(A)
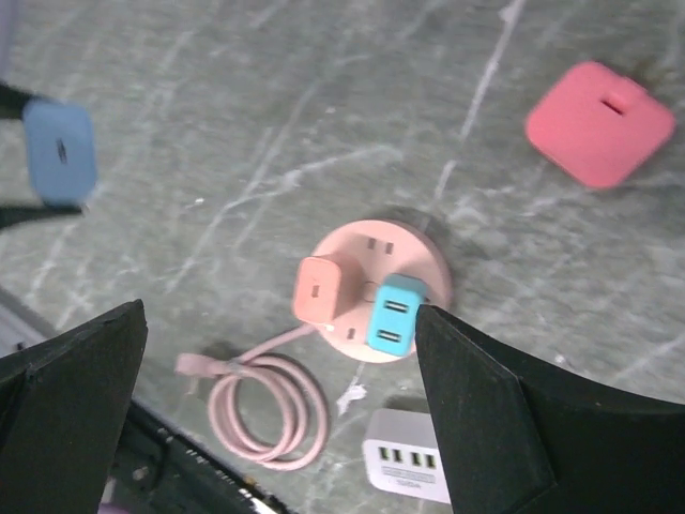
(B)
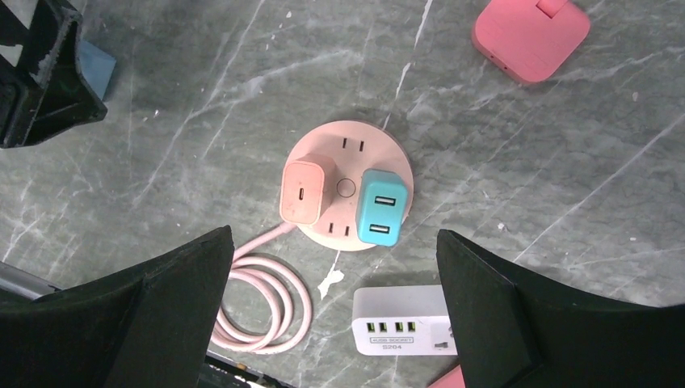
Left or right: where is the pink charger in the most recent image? right
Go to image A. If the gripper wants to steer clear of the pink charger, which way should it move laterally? left
